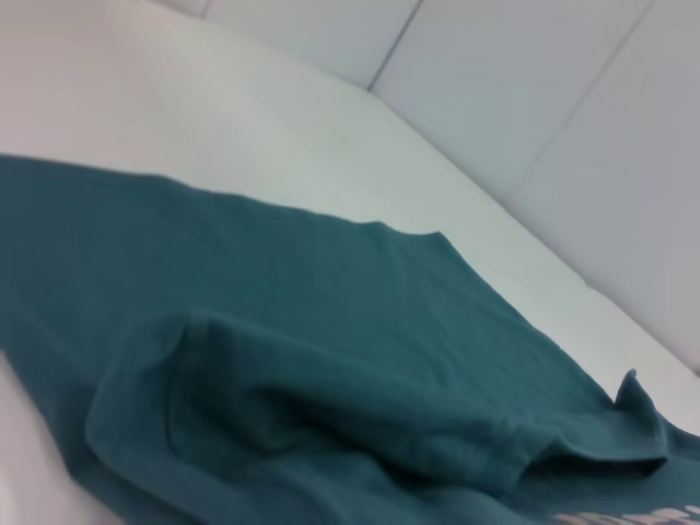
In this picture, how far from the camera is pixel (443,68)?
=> Estimated at 118.4 centimetres.
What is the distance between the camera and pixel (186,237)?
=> 44.1 centimetres or so.
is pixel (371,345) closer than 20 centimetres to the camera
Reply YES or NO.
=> NO
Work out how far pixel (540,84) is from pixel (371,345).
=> roughly 74.8 centimetres
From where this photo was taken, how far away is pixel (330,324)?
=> It's about 44.9 centimetres away.
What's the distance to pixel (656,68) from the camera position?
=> Depth: 92.3 centimetres.
